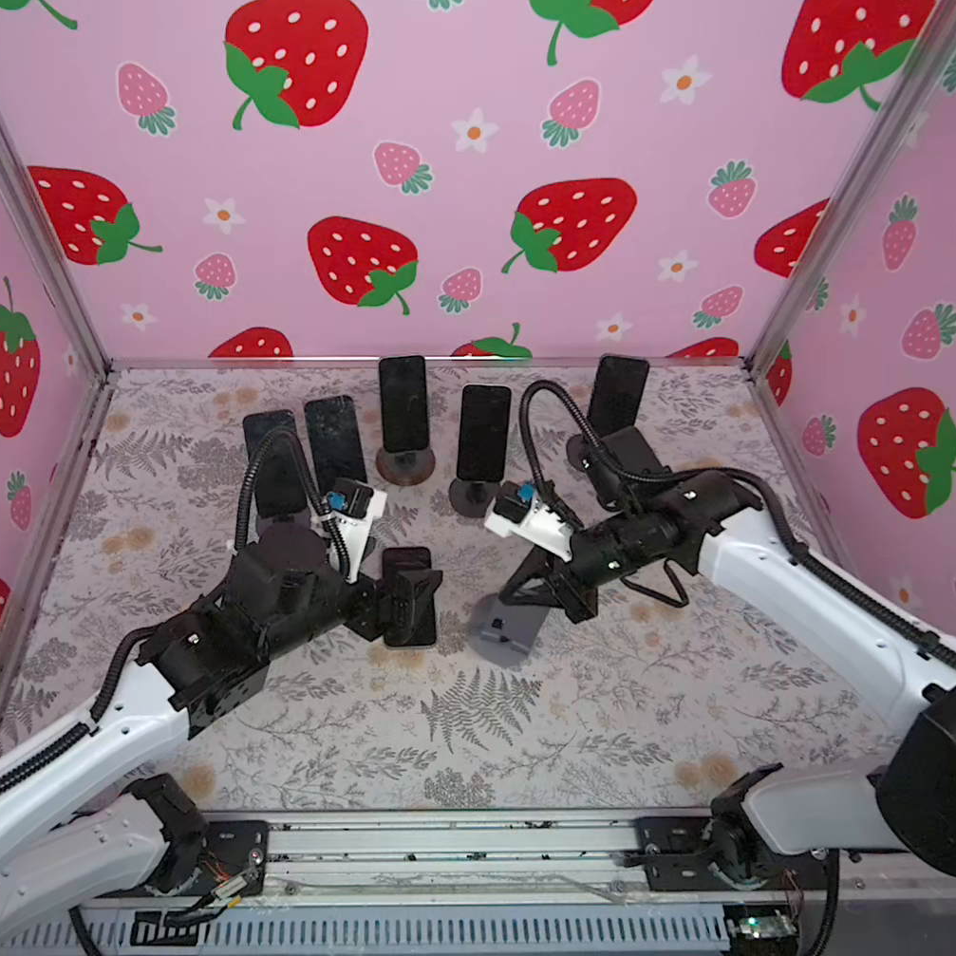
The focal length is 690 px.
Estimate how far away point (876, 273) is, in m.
0.964
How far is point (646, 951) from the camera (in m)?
0.708
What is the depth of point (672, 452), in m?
1.111
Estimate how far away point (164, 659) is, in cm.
54.0
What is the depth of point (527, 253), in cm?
110.5
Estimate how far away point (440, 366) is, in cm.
123.4
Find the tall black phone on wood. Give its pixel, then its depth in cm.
(404, 412), 100.8 cm
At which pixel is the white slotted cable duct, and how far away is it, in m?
(699, 931), 0.717 m
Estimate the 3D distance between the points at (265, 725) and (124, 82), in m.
0.837
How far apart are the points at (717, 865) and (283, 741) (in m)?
0.494
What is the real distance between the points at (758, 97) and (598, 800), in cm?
90.9
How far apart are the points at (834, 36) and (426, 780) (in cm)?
102.9
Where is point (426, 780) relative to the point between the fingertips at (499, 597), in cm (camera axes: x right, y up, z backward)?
-7.8, -22.4, -4.3
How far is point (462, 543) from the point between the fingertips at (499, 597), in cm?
24.2
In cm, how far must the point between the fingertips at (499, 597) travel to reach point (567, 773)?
24.2
